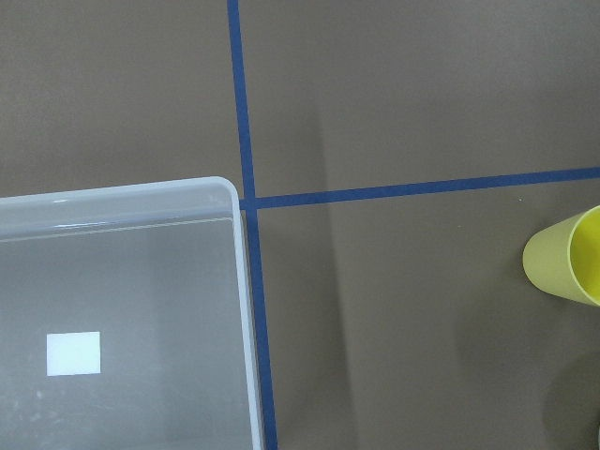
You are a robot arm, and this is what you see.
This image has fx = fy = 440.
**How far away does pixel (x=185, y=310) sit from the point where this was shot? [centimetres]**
37.2 centimetres

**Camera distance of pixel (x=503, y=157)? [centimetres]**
39.1 centimetres

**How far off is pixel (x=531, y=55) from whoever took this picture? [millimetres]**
399 millimetres

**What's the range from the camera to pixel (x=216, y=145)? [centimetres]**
38.5 centimetres

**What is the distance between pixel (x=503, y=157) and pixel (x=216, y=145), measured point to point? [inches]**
10.1 inches

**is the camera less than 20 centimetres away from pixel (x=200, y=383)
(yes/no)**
No

